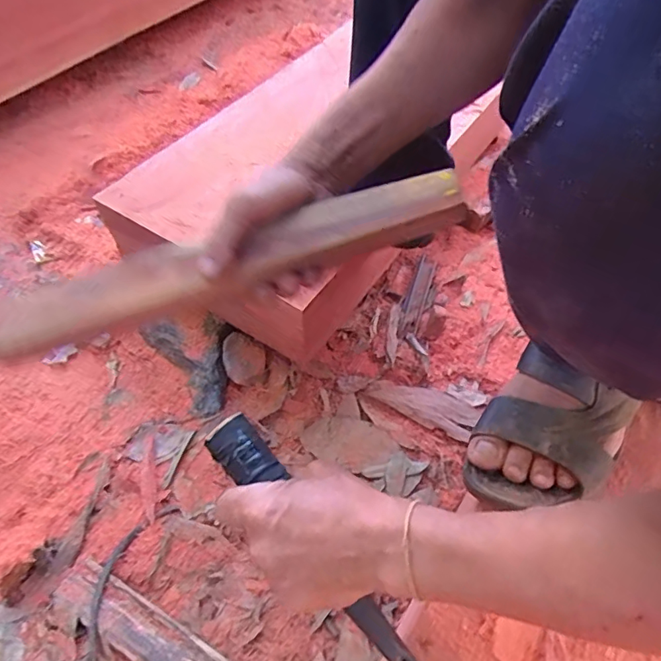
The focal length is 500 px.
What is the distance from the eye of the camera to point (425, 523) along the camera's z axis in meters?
0.302

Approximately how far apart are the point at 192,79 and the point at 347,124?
2.529 feet

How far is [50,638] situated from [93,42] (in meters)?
0.916

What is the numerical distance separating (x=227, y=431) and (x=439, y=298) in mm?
517

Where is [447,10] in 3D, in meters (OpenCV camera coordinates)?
(0.086, -0.232, 0.366)

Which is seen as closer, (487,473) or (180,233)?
(487,473)

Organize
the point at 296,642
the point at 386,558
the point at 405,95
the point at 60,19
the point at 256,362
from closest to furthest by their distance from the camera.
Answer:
1. the point at 386,558
2. the point at 405,95
3. the point at 296,642
4. the point at 256,362
5. the point at 60,19

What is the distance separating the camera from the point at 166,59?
101.3cm

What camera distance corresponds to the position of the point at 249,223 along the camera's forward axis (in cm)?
37.5

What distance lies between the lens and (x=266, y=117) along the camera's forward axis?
2.561 feet

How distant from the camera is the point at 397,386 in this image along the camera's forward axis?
731 millimetres

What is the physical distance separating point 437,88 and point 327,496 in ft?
0.994

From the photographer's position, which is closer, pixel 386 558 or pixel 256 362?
pixel 386 558

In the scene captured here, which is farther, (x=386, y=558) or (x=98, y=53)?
(x=98, y=53)

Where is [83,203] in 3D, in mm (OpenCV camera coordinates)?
(-406, -208, 828)

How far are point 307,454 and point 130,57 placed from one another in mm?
843

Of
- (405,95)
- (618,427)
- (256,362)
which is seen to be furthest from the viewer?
(256,362)

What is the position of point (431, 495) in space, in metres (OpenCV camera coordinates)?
(0.132, 0.215, 0.651)

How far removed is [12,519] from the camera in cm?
60.5

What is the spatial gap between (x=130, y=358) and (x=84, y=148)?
1.309 feet

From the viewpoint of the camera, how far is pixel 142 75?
98.0 cm

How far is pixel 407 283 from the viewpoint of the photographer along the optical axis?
818 millimetres

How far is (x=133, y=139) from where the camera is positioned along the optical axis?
2.885ft
